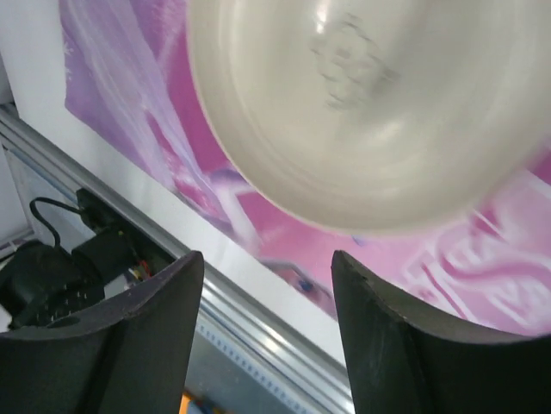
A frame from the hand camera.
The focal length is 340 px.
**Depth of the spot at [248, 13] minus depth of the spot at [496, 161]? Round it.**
It's 3 cm deeper.

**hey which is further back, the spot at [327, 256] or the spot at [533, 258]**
I'd go with the spot at [327, 256].

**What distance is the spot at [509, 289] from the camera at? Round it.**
Maybe 21 cm.

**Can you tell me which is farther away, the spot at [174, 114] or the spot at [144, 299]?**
The spot at [174, 114] lies farther out.

